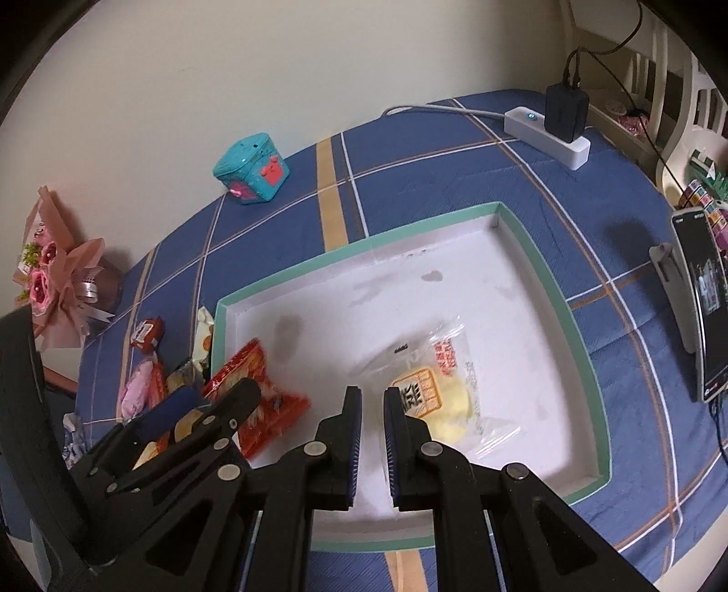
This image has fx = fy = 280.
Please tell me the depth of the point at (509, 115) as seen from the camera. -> 0.258 meters
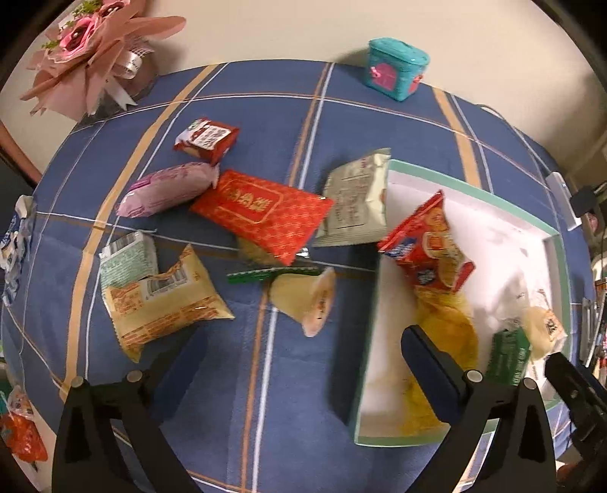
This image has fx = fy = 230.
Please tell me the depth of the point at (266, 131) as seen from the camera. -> 0.238 meters
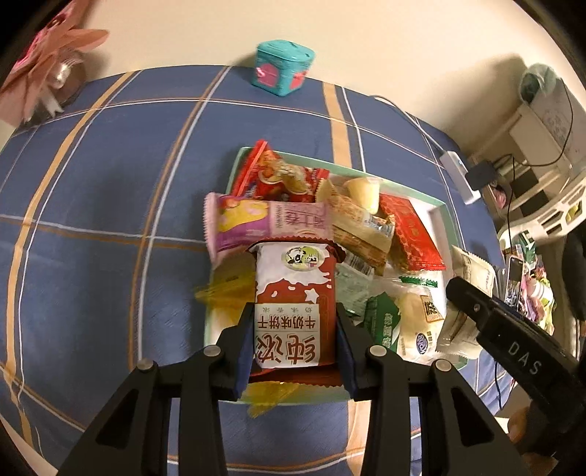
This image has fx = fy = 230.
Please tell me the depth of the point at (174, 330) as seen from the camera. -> 0.168 meters
